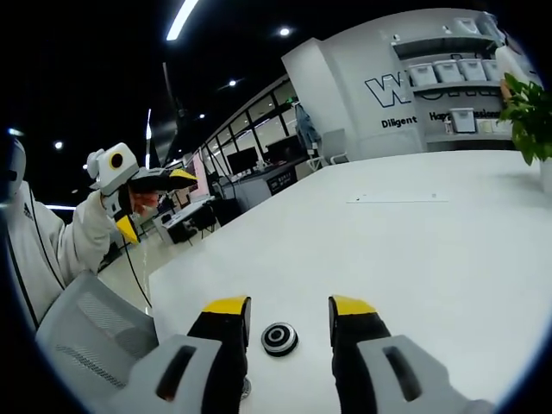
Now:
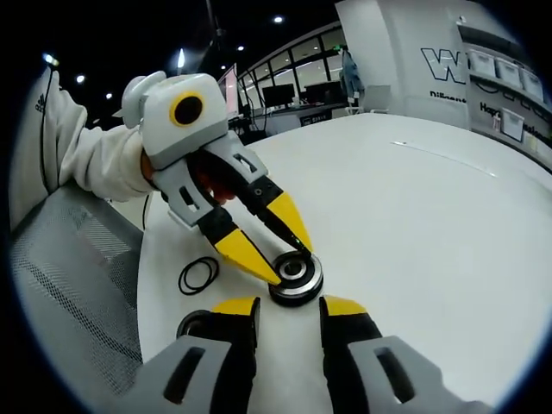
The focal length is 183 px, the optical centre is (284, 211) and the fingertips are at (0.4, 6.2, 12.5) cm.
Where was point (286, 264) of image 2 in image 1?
[272, 332]
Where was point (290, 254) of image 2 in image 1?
[273, 326]
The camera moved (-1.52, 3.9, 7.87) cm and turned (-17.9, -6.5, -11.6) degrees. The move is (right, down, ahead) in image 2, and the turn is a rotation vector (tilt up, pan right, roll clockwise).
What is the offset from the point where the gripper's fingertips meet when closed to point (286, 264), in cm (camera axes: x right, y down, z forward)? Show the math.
In image 1: (272, 332)
Lens distortion: too large to triangulate
Depth ≈ 13.2 cm
Right of the camera = (x - centre x) × depth / focal length = (286 - 284) × 13.2 / 183 = 0.1 cm
Down from the camera = (y - centre y) × depth / focal length = (264 - 211) × 13.2 / 183 = 3.8 cm
Offset = (right, down, depth) - fingertips = (0.1, 3.8, 13.2) - (0.4, 6.2, 12.5) = (-0.3, -2.4, 0.7) cm
Between the fingers? no
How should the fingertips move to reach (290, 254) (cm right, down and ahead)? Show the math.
In image 1: (273, 326)
Lens distortion: too large to triangulate
Depth ≈ 13.8 cm
Right of the camera = (x - centre x) × depth / focal length = (290 - 284) × 13.8 / 183 = 0.5 cm
Down from the camera = (y - centre y) × depth / focal length = (254 - 211) × 13.8 / 183 = 3.2 cm
Offset = (right, down, depth) - fingertips = (0.5, 3.2, 13.8) - (0.4, 6.2, 12.5) = (0.1, -3.0, 1.3) cm
Between the fingers? no
